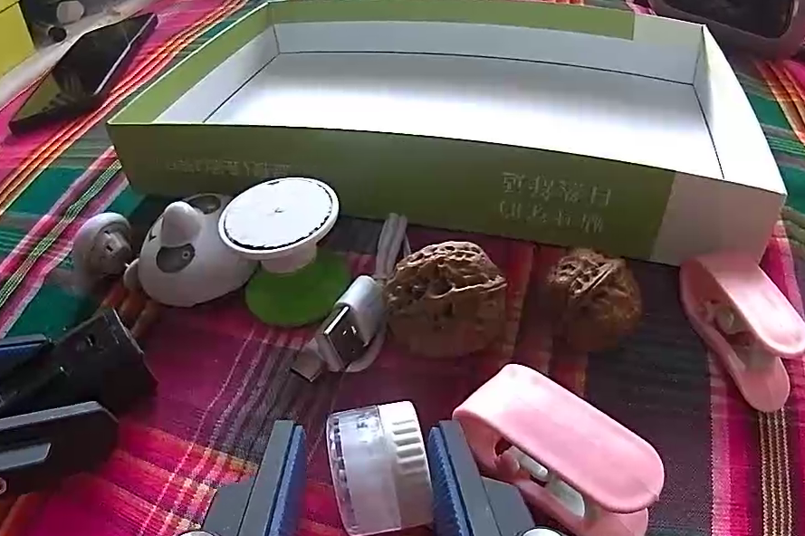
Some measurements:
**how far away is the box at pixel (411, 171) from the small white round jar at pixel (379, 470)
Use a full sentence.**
A string stretched from the small white round jar to the box would measure 0.097 metres.

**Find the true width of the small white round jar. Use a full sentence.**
The true width of the small white round jar is 0.019 metres.

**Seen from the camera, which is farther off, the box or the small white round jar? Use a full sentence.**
Given the box and the small white round jar, the farther one from the lens is the box.

